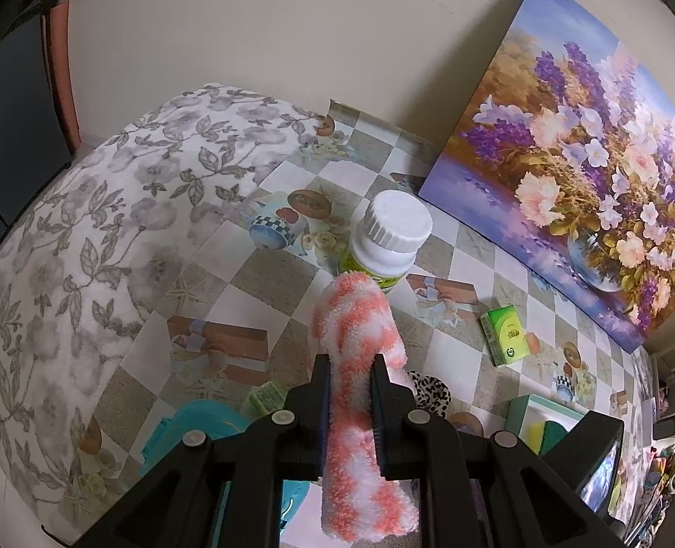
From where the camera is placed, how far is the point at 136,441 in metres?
0.163

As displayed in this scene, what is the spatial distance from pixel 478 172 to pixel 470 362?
24.1 centimetres

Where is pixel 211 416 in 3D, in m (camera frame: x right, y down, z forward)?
(-0.066, 0.073, 0.125)

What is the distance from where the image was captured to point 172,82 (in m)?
0.482

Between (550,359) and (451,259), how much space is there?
20.1 centimetres

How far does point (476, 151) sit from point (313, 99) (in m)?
0.289

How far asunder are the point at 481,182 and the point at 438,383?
268mm

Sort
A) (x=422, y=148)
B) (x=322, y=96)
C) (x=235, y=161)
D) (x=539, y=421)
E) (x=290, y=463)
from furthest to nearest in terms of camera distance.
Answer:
(x=322, y=96)
(x=422, y=148)
(x=235, y=161)
(x=539, y=421)
(x=290, y=463)

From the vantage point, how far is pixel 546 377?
0.281m

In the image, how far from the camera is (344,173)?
372 mm

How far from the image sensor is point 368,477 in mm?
89

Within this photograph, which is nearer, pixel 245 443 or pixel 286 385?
pixel 245 443

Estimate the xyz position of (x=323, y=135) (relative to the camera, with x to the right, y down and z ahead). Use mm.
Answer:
(-23, -216, 409)

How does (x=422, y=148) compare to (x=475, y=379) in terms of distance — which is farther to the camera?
(x=422, y=148)

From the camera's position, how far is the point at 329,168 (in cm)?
37.0

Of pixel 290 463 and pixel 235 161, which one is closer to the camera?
pixel 290 463

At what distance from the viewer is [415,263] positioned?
319mm

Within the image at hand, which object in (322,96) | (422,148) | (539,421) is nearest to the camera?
(539,421)

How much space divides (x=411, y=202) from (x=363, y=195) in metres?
0.153

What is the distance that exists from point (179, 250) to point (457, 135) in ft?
1.154

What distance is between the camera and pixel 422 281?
309mm

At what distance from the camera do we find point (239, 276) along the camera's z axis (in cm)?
26.2

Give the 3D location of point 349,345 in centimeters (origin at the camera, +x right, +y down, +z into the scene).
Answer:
(0.5, 3.0, 11.7)
